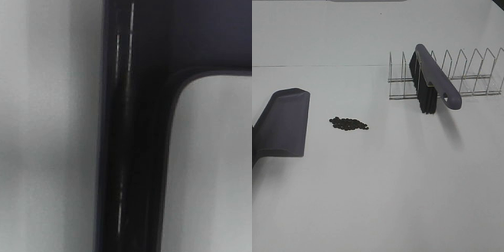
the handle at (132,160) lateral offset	0.4 cm right
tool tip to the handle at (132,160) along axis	6.5 cm
